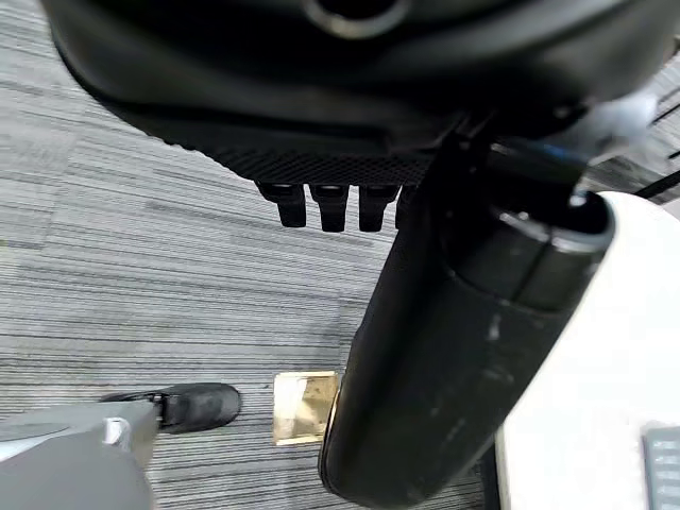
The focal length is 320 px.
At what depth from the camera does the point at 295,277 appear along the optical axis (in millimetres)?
641

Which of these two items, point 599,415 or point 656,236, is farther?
point 656,236

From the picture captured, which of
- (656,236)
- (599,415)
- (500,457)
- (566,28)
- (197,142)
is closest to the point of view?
(566,28)

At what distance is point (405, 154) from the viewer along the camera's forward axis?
6.3cm

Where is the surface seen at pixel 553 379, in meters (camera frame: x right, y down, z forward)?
(0.188, 0.105, 0.307)

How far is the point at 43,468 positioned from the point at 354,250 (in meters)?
0.618

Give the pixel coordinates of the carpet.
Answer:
[159,266]

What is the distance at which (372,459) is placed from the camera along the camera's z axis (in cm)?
6.3

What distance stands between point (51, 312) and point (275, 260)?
1.136 ft

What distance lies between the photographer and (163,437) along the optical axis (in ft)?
1.590

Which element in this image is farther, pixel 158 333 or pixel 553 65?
pixel 158 333

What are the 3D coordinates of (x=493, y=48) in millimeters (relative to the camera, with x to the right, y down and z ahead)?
(17, -28, 41)

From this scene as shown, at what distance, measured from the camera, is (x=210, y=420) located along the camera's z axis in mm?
489

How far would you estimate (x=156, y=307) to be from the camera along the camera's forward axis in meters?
0.534

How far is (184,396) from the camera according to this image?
0.470 m

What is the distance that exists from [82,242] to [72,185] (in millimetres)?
108

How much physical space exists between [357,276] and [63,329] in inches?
19.62

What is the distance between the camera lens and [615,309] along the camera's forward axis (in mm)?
386
